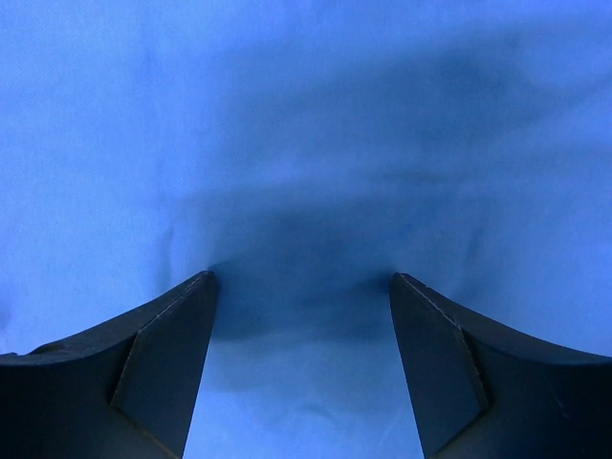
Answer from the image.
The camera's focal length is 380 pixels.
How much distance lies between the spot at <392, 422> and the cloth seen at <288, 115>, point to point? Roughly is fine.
14 centimetres
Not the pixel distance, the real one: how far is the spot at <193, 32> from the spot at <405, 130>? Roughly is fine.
8 centimetres
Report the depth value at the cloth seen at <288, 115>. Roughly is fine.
13 centimetres
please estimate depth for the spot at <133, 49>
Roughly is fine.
12 centimetres
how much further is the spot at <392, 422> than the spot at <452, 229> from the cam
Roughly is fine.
3 centimetres
